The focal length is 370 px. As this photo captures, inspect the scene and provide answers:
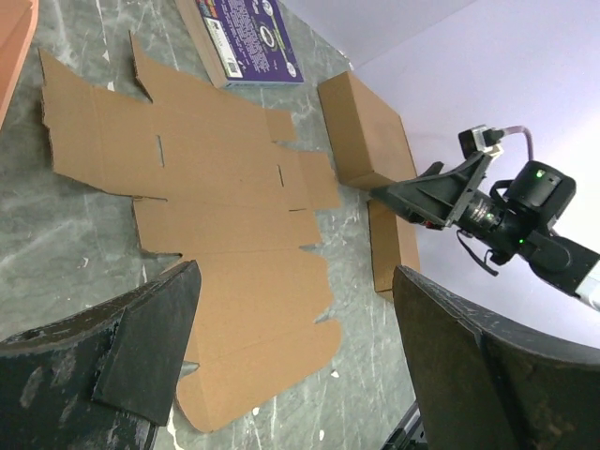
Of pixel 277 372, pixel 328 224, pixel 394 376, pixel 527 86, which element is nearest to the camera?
pixel 277 372

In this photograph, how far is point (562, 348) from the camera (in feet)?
0.23

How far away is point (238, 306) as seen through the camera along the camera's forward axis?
1.135ft

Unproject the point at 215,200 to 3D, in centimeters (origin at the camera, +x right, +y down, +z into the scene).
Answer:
(-8.2, -2.7, 36.0)

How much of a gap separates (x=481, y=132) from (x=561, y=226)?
1.033ft

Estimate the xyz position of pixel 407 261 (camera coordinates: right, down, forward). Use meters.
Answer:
(0.182, 0.057, 0.618)

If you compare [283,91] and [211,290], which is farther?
[283,91]

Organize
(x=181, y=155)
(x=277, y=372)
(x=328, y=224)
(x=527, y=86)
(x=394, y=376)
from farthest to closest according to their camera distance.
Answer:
1. (x=527, y=86)
2. (x=394, y=376)
3. (x=328, y=224)
4. (x=277, y=372)
5. (x=181, y=155)

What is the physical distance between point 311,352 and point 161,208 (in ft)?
0.76

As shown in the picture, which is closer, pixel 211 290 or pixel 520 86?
pixel 211 290

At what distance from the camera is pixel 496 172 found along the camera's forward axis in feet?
2.37

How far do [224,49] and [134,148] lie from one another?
7.06 inches

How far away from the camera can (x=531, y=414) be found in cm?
6.5

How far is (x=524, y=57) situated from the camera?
696mm

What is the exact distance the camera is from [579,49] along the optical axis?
650mm

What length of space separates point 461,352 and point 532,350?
2.2 centimetres

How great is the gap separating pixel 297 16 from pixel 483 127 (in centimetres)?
39.4

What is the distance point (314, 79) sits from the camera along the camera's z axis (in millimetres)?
647

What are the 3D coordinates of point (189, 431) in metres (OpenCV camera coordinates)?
(-0.081, 0.152, 0.270)

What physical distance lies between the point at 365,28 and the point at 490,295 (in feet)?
1.98

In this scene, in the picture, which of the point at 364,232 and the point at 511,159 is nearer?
the point at 364,232

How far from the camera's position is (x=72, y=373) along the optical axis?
6.8 cm

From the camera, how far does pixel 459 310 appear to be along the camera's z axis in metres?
0.10
